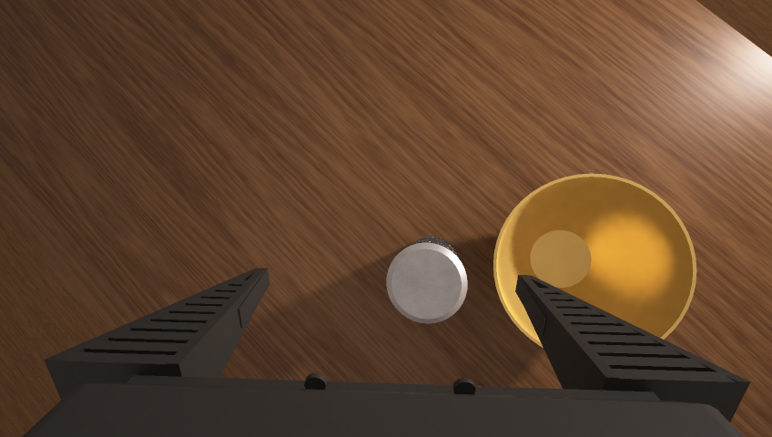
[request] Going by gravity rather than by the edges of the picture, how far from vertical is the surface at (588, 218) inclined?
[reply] About 41 degrees.
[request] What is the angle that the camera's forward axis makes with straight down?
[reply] About 9 degrees.
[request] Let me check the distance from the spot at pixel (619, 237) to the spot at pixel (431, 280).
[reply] About 20 cm.
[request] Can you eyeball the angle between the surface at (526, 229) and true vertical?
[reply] About 39 degrees.
